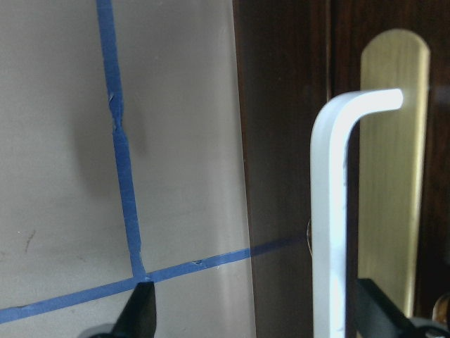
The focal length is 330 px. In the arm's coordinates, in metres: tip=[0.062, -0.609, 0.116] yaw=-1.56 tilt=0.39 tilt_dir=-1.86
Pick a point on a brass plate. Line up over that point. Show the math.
Brass plate: at (393, 177)
Spot straight below the gripper: (189, 210)
Error right in the image ~ 0.043 m
Error up in the image ~ 0.060 m
Image right, in the arm's axes = (cos(yaw), sin(yaw)) = (cos(-1.56), sin(-1.56)) = (0.011, -1.000)
Image up, in the arm's axes = (-sin(yaw), cos(yaw)) = (1.000, 0.011)
Move = error right * image right + error up * image up = 0.043 * (0.011, -1.000) + 0.060 * (1.000, 0.011) = (0.060, -0.042) m
Goal = tip + move = (0.062, -0.609) + (0.060, -0.042) = (0.122, -0.651) m
Length of the move = sqrt(0.060**2 + (-0.042)**2) = 0.073 m
Already lined up (within 0.02 m)? 0.073 >= 0.02, so no
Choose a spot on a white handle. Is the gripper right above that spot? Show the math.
White handle: at (331, 212)
Spot straight below the gripper: (189, 210)
Error right in the image ~ 0.017 m
Error up in the image ~ 0.048 m
Image right, in the arm's axes = (cos(yaw), sin(yaw)) = (cos(-1.56), sin(-1.56)) = (0.011, -1.000)
Image up, in the arm's axes = (-sin(yaw), cos(yaw)) = (1.000, 0.011)
Move = error right * image right + error up * image up = 0.017 * (0.011, -1.000) + 0.048 * (1.000, 0.011) = (0.048, -0.016) m
Goal = tip + move = (0.062, -0.609) + (0.048, -0.016) = (0.110, -0.625) m
Length of the move = sqrt(0.048**2 + (-0.016)**2) = 0.051 m
Lined up (within 0.02 m)? 0.051 >= 0.02, so no
